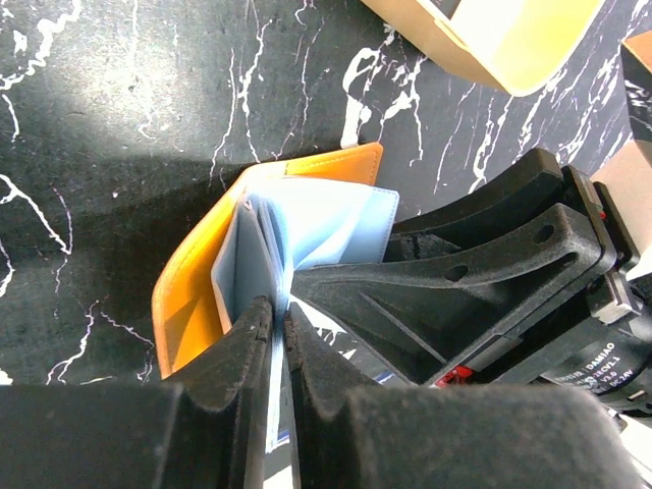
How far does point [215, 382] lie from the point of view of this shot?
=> Around 7.3 cm.
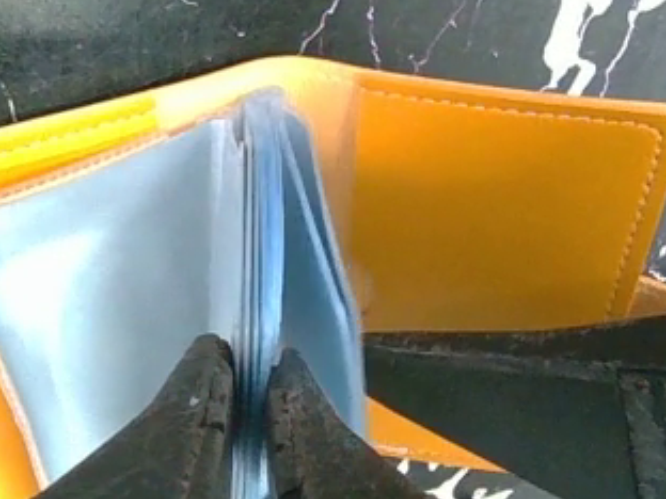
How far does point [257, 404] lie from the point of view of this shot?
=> Around 13.5 cm.
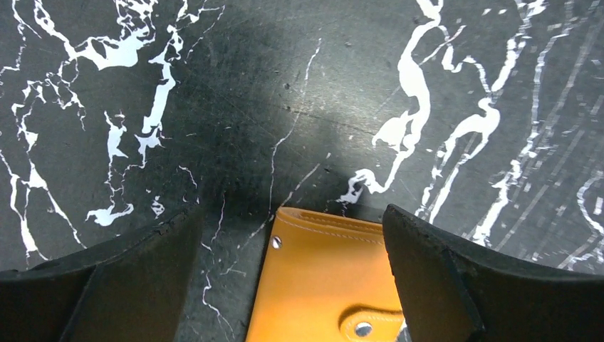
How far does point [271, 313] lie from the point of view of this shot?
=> Around 16.2 cm.
